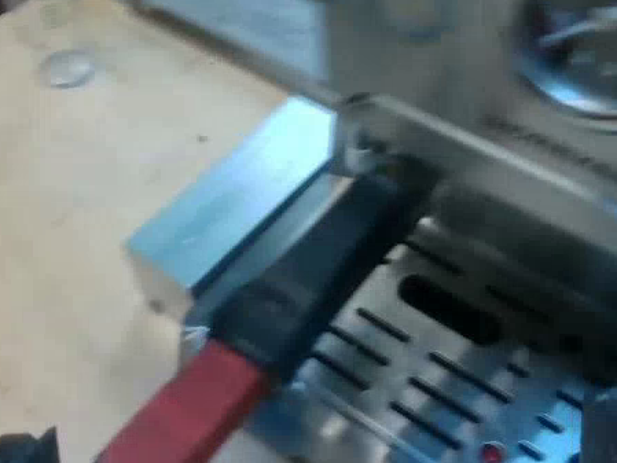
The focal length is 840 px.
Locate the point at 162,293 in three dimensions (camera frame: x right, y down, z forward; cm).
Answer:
(-7.9, 3.4, 45.6)

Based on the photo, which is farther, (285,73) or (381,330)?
(381,330)

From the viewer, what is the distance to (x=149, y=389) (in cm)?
44.7

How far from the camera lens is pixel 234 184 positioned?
0.47 meters

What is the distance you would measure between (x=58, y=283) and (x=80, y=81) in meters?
0.18

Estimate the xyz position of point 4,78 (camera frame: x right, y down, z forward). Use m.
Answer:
(-0.220, -0.110, 0.617)

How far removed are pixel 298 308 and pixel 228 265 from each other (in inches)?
8.13

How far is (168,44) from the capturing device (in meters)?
0.63

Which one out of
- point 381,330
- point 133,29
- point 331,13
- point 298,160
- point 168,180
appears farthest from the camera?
point 133,29

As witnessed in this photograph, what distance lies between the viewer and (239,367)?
228 mm

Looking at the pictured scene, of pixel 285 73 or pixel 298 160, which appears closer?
pixel 285 73

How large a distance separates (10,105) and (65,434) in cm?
26.9

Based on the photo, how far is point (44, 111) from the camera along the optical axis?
59.1 cm

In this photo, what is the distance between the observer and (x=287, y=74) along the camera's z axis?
245 millimetres

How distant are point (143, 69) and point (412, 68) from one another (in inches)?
17.06

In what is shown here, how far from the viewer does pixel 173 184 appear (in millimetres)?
539

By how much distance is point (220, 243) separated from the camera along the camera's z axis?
0.44m

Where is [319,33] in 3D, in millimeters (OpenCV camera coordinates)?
(3, -52, 224)

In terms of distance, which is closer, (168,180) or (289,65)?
(289,65)

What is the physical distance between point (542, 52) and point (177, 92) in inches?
17.26

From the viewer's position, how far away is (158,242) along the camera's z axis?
1.458ft

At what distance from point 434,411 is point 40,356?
0.748ft

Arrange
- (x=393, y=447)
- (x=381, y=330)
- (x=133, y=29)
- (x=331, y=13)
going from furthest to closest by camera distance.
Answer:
(x=133, y=29) > (x=381, y=330) > (x=393, y=447) > (x=331, y=13)
